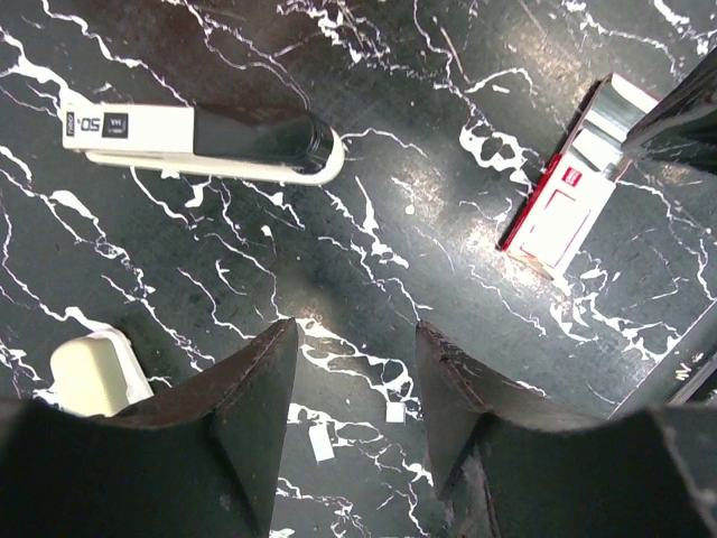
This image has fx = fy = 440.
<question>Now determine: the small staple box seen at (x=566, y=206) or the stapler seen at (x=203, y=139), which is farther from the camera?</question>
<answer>The small staple box is further.</answer>
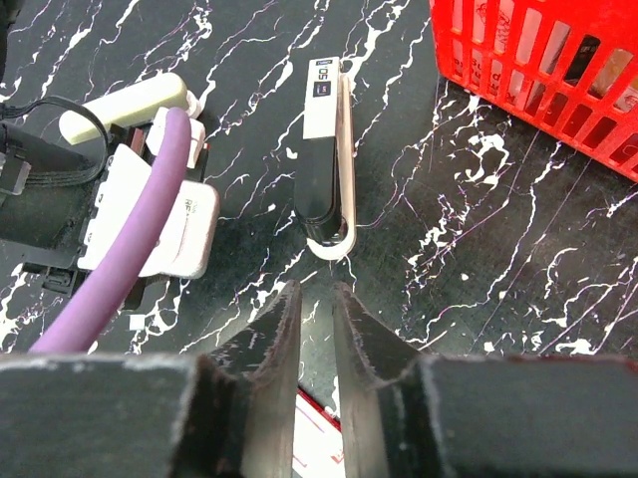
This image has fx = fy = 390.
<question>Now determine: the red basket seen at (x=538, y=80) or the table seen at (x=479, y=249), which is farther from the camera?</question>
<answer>The table is further.</answer>
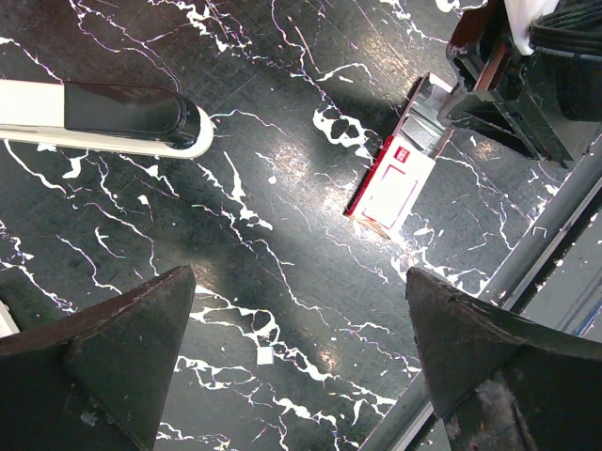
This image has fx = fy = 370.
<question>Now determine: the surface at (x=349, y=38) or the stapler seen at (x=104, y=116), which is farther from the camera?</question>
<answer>The surface at (x=349, y=38) is further.</answer>
